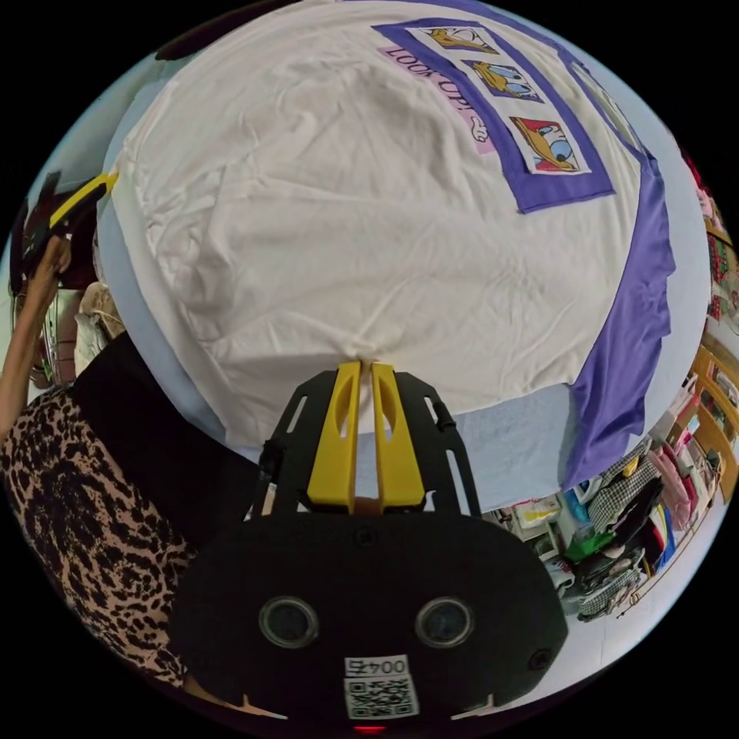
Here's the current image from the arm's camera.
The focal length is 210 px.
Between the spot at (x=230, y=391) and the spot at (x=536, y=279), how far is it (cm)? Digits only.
38.4

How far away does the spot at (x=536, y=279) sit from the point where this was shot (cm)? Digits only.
16.6

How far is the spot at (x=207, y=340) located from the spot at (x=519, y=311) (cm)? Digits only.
35.7

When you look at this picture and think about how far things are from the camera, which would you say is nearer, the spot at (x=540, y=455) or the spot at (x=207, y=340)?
spot at (x=207, y=340)

